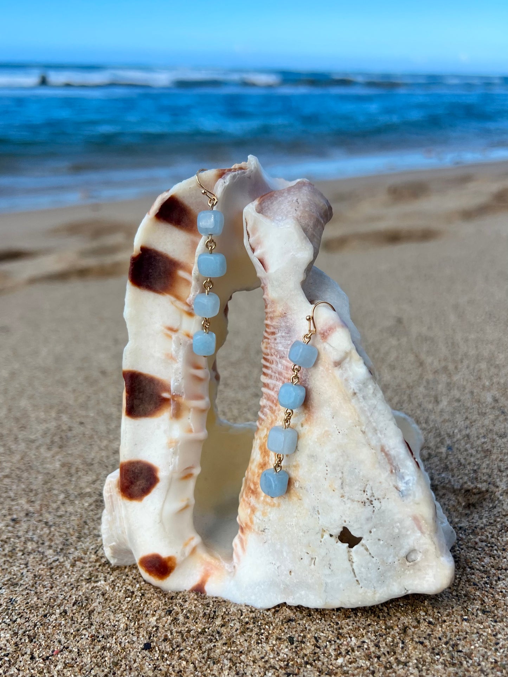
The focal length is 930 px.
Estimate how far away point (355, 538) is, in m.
0.266
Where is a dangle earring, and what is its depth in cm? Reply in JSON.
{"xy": [289, 402], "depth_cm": 26.2}
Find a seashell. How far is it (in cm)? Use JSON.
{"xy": [339, 420], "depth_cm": 26.1}
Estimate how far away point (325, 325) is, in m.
0.261
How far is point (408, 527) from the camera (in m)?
0.258
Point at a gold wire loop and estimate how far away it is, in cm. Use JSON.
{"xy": [313, 321], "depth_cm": 26.3}
